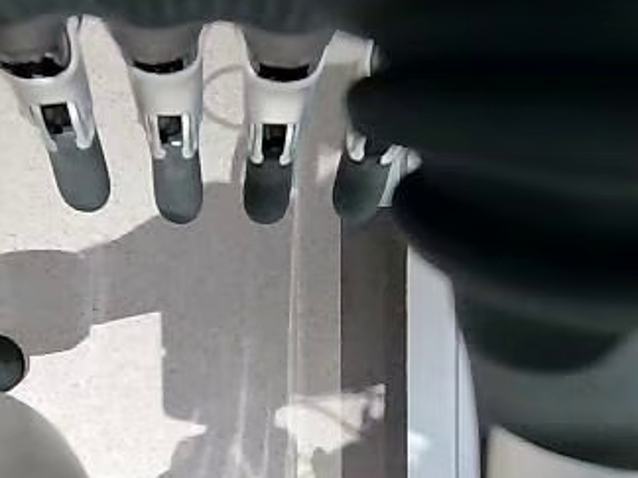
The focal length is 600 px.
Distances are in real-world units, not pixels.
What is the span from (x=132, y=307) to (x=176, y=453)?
18.1cm

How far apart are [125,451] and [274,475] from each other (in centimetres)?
19.5

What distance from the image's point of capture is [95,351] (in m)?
0.637

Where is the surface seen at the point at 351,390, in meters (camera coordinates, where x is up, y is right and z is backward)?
(-0.195, 0.044, -0.774)

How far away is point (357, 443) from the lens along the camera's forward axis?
0.767m

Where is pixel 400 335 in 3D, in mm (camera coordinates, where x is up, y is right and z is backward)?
(-128, 106, -810)

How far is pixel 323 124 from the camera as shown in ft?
2.699

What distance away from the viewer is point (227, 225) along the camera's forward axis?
0.735 meters

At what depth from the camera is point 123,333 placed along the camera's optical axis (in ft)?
2.149

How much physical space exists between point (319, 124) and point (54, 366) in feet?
1.465

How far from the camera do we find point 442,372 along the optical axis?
0.616m

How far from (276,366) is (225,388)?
0.073m

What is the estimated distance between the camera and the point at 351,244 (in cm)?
80.2

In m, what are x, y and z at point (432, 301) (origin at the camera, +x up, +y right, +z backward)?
(-0.067, 0.112, -0.641)

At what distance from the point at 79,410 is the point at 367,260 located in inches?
16.07

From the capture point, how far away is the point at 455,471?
0.585m

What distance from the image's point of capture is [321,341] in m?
0.769

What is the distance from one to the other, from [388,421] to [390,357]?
86 mm
